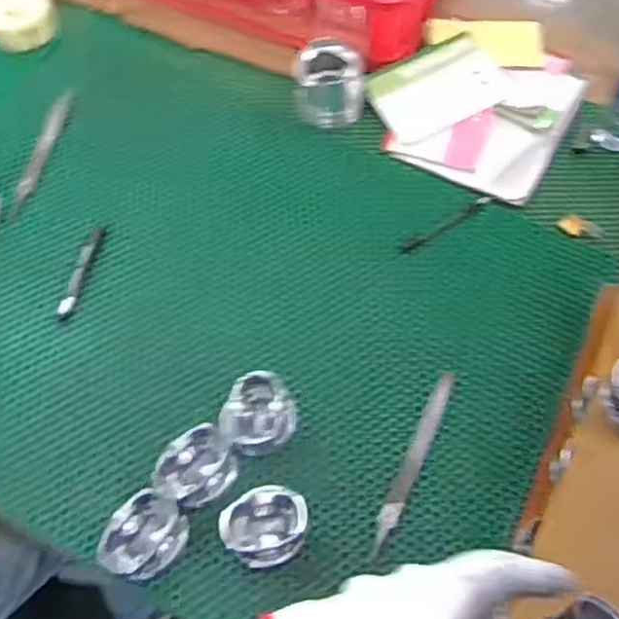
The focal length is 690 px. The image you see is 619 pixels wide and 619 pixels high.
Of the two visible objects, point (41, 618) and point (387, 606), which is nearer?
point (387, 606)

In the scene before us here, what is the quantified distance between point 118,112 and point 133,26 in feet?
0.675

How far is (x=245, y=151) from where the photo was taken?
1022mm

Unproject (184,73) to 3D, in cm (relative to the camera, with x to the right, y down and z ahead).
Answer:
(-19.1, -37.1, 110.4)

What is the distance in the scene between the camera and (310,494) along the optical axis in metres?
0.775

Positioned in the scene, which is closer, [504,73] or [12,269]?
[12,269]

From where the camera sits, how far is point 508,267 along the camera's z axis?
906mm

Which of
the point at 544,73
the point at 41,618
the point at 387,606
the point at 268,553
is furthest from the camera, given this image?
the point at 41,618

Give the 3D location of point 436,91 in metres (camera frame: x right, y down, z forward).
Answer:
(0.197, -0.335, 1.035)

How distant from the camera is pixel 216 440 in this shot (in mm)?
796

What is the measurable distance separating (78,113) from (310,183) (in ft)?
1.206

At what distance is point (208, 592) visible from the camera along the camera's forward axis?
0.744 metres

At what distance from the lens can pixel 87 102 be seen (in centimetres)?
107.6

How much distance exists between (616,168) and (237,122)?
562 millimetres

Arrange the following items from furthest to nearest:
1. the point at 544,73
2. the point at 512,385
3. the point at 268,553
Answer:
1. the point at 544,73
2. the point at 512,385
3. the point at 268,553

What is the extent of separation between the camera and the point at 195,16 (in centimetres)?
114.6

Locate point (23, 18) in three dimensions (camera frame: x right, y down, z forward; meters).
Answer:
(-0.431, -0.446, 1.107)

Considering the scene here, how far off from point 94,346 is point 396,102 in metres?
0.548

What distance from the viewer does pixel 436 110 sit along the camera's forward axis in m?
1.021

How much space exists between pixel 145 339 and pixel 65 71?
0.499 meters

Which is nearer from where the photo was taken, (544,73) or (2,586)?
(2,586)

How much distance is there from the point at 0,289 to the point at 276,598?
51.1 centimetres

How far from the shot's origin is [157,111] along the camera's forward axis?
1.061 m
